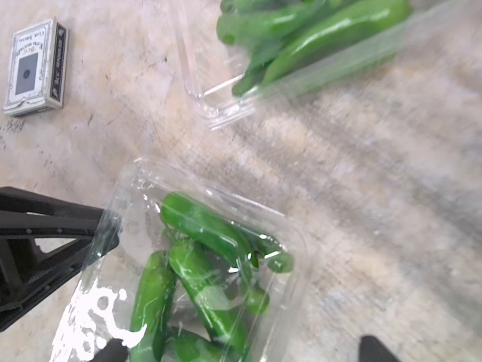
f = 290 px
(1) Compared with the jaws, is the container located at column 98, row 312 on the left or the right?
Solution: left
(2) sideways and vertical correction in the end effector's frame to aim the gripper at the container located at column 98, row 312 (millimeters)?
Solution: left by 125 millimeters / down by 112 millimeters
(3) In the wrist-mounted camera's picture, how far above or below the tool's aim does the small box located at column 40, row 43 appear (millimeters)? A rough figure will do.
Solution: up by 80 millimeters
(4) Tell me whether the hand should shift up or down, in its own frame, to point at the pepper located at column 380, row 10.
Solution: up
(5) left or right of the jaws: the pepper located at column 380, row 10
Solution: right
